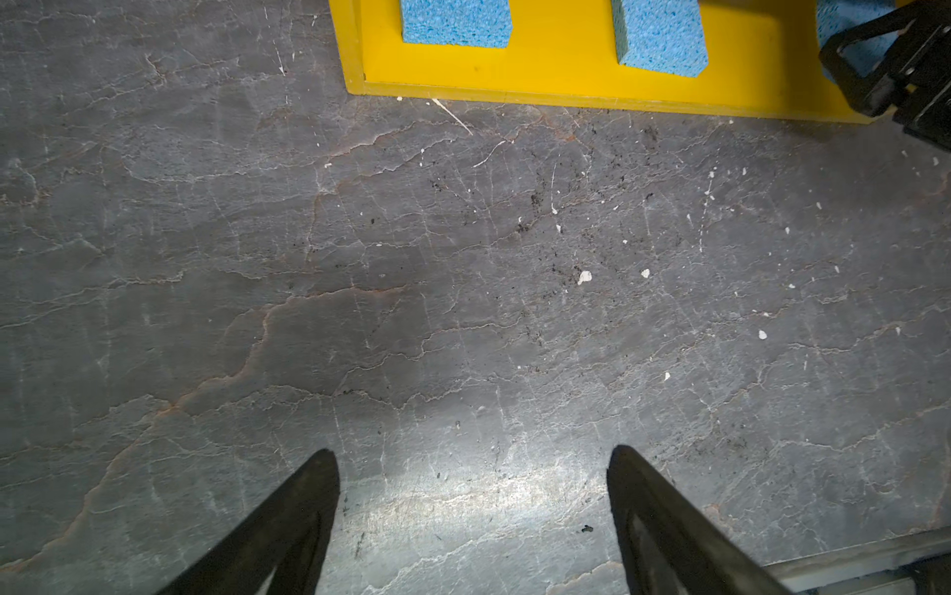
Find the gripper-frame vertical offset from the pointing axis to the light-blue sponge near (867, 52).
Up by 0.119 m
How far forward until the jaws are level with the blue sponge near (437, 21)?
0.208 m
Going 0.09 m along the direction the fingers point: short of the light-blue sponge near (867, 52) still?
Yep
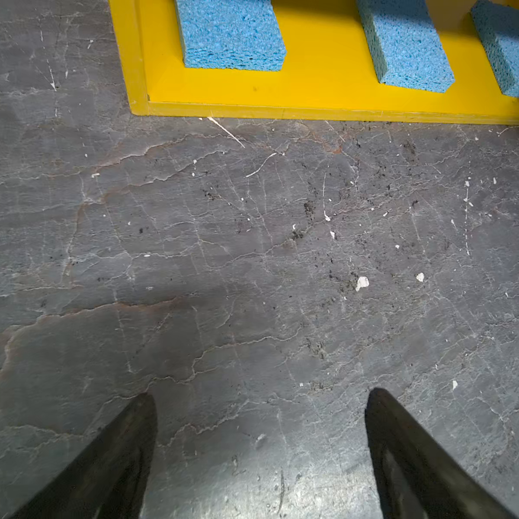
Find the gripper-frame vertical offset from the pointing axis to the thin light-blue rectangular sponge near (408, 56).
Up by 0.114 m
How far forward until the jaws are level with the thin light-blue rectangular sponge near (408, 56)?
0.244 m
